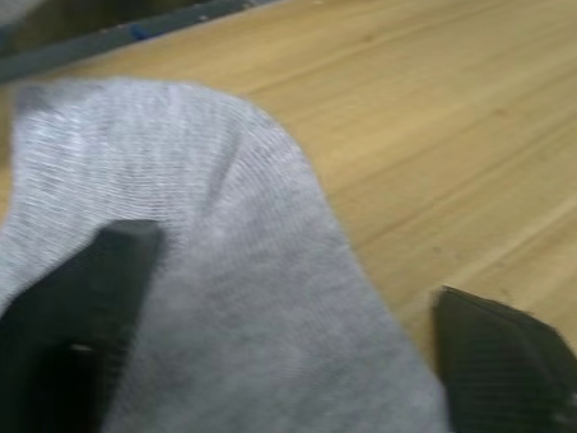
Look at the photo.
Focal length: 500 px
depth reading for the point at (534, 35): 177 mm
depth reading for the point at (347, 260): 108 mm
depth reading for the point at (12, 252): 95 mm
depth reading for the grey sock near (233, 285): 98 mm
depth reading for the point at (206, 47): 157 mm
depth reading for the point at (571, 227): 131 mm
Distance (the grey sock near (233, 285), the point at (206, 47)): 89 mm
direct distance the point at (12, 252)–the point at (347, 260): 67 mm
